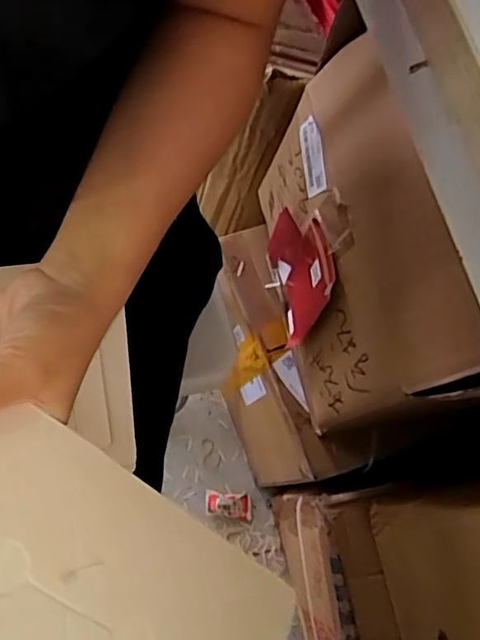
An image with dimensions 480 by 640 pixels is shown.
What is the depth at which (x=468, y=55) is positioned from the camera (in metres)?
0.26

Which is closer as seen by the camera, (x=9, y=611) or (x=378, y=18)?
(x=9, y=611)

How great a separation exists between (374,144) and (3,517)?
420 mm

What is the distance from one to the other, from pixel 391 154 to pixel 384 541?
41.3 centimetres

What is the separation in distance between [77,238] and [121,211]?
0.085 ft

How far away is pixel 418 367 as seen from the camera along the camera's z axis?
18.43 inches

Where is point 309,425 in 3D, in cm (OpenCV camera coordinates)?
(7.2, 12.8, 67.8)

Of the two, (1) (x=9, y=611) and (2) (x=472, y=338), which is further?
(2) (x=472, y=338)

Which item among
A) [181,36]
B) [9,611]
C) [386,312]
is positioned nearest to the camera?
[9,611]

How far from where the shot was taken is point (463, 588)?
512mm

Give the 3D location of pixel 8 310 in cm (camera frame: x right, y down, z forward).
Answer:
(-11.3, -0.5, 24.3)

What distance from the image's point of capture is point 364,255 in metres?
0.52

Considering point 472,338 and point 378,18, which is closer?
point 378,18

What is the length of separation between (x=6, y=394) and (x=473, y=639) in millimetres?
482

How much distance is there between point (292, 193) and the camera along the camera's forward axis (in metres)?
0.64

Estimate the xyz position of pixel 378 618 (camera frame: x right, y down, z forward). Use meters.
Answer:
(0.140, 0.329, 0.625)

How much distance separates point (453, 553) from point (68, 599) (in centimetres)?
40.7

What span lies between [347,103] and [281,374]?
31.8 centimetres

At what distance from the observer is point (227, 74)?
29.8 cm

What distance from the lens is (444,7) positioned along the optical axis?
270 millimetres

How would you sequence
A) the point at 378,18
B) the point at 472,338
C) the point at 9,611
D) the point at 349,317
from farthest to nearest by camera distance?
the point at 349,317 > the point at 472,338 > the point at 378,18 > the point at 9,611

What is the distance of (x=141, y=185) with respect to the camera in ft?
0.92

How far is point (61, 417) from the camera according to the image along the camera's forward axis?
0.23 m
